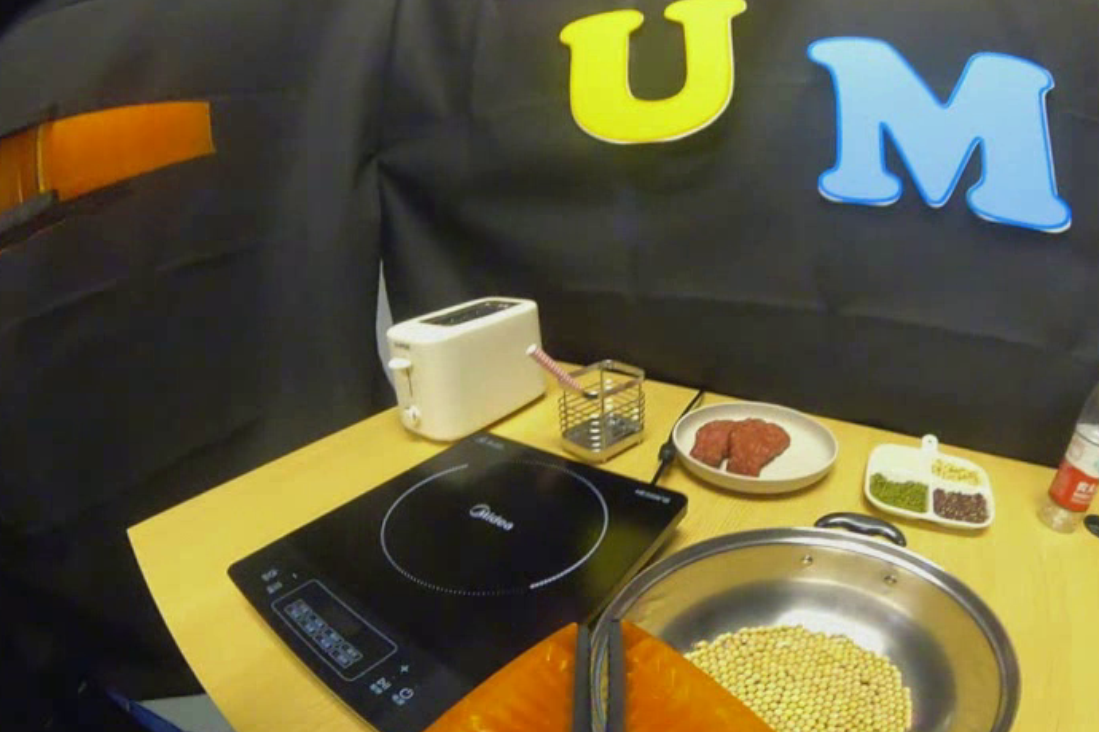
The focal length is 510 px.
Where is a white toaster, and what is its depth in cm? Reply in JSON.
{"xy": [464, 371], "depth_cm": 62.7}
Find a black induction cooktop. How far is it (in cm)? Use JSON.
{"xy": [499, 538], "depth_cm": 40.6}
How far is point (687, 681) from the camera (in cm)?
10.5
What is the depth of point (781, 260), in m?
0.662
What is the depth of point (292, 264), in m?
1.056
